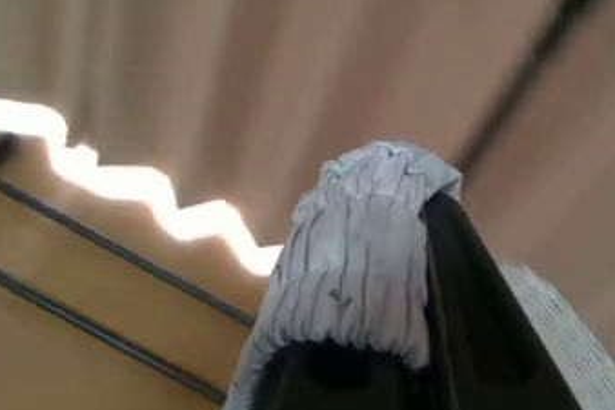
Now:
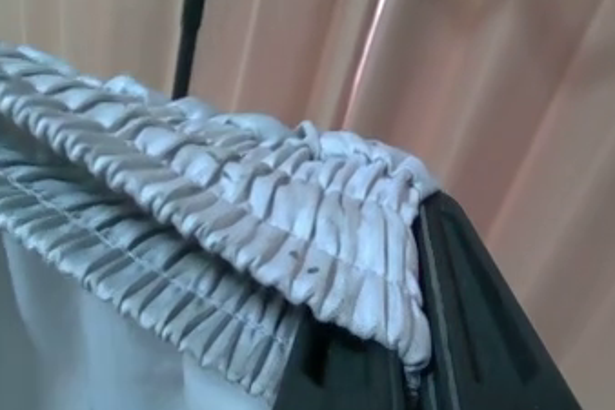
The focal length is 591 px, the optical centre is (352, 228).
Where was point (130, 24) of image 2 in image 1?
out of view
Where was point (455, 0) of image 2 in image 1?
out of view
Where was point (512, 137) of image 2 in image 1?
out of view
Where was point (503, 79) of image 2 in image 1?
out of view
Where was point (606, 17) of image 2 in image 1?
out of view
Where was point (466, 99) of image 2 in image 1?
out of view
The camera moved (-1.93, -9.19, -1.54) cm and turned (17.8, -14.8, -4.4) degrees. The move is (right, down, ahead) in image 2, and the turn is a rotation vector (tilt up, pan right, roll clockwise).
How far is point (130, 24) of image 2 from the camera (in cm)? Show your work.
In image 1: out of view, so can't triangulate
Depth ~ 100.7 cm
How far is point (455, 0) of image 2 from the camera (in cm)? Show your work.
In image 1: out of view, so can't triangulate
Depth ~ 74.5 cm
